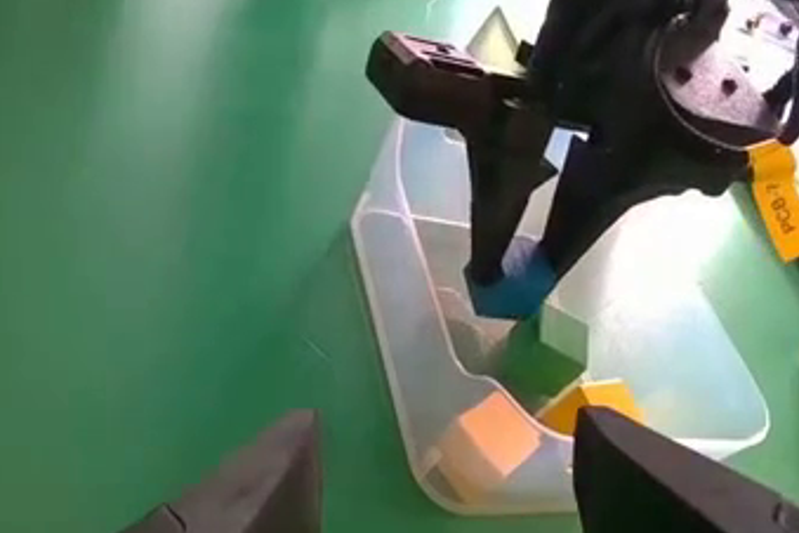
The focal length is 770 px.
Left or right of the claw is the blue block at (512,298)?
I'm going with right.
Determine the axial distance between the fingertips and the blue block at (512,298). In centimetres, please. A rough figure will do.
Around 24 centimeters to go.
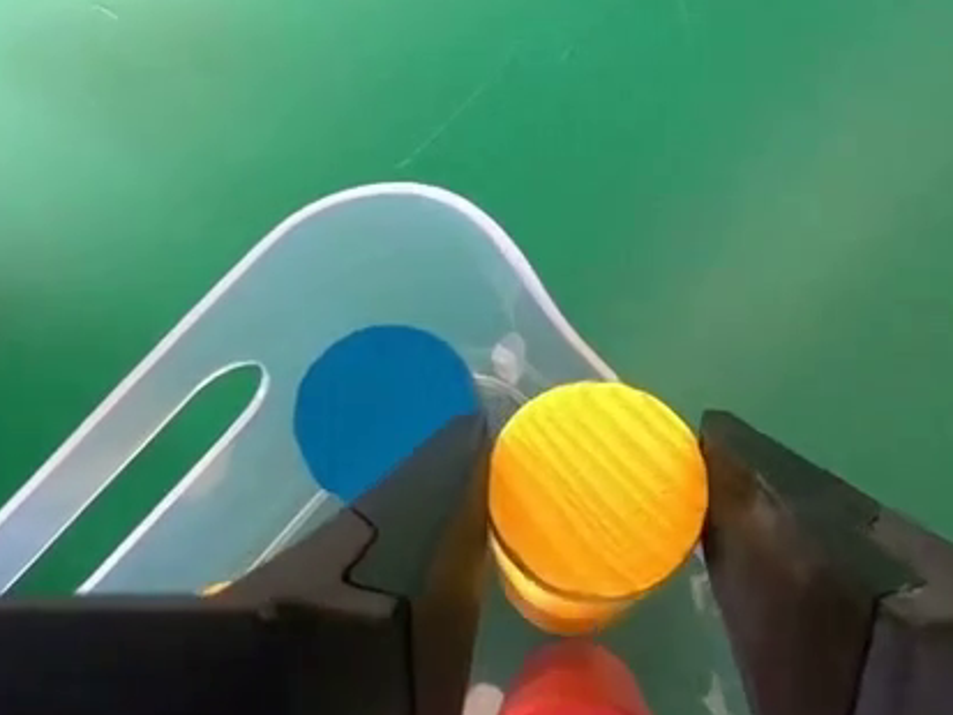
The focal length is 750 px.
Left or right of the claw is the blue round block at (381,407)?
I'm going with left.
